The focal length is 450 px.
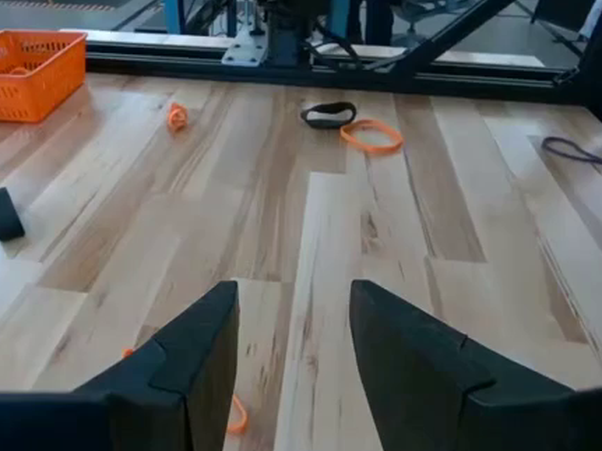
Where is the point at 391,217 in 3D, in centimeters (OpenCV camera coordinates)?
(7.1, -0.7, 36.9)

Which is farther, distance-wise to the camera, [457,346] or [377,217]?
[377,217]

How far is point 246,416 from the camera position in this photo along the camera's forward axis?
8.86 inches

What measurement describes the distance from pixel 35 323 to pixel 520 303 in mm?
304

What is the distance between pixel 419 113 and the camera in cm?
52.6

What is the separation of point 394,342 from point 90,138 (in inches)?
17.26

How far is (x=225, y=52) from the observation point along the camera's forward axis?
60.8 cm

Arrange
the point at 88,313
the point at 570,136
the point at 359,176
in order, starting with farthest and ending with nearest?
the point at 570,136 → the point at 359,176 → the point at 88,313

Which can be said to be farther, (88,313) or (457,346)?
(88,313)

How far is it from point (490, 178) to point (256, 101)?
26.8 cm

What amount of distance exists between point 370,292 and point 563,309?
25.8 cm

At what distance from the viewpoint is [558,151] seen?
47.3cm

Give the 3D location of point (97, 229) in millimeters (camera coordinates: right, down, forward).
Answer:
(-155, 3, 331)

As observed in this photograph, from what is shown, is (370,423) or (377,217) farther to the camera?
(377,217)

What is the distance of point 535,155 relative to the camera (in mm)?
462

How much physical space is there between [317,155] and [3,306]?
0.954 feet

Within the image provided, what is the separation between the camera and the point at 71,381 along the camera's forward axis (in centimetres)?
23.2

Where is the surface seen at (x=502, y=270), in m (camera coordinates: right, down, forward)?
(0.139, 0.031, 0.328)

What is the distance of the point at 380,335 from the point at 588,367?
0.240 m

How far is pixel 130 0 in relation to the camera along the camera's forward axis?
4.106 meters

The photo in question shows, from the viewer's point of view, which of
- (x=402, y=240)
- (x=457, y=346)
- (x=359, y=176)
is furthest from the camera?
(x=359, y=176)

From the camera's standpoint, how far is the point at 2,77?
41.4 cm

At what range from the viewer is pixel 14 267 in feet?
0.965
